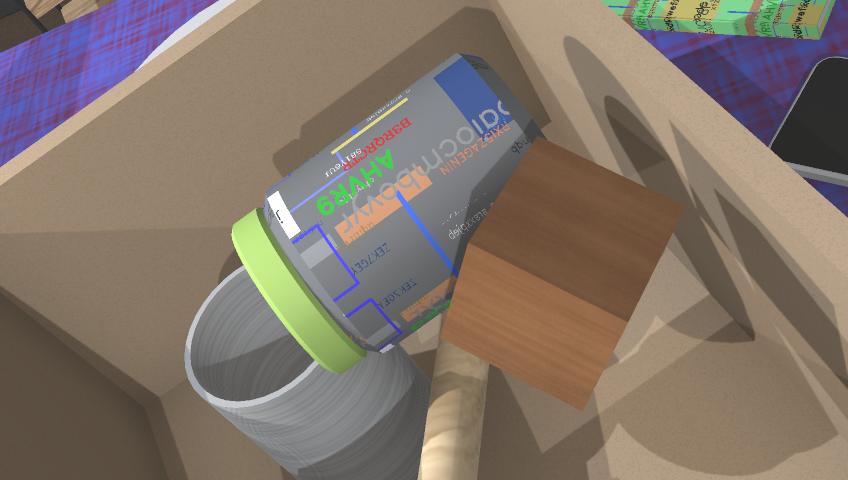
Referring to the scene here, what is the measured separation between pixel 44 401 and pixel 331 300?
0.609ft

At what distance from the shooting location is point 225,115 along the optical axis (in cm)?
55.6

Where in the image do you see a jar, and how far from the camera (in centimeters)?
(386, 213), 41.3 centimeters

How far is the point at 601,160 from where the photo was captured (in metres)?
0.576

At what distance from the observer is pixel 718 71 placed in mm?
618

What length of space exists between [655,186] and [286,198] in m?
0.161

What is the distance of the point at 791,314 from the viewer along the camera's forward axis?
41.4 centimetres

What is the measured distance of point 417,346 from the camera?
1.944 feet

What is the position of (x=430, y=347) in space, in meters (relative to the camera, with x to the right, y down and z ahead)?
(0.003, 0.054, 0.589)

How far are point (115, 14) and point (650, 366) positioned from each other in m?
0.570

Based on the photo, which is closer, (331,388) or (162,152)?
(331,388)

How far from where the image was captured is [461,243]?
16.49 inches

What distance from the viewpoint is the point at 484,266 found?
13.99 inches

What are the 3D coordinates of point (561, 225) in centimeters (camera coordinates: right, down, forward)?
(4.2, -0.4, 36.1)

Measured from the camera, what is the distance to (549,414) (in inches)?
21.12

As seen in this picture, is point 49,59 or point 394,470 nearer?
point 394,470

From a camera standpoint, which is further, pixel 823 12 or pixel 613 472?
pixel 823 12

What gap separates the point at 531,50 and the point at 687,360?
162 mm
